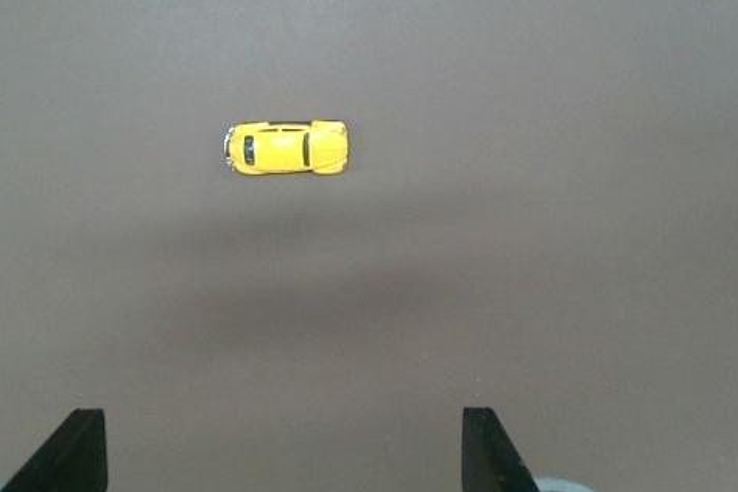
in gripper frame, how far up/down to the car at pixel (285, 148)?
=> up by 6.5 cm
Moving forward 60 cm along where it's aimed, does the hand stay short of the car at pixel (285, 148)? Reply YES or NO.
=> NO
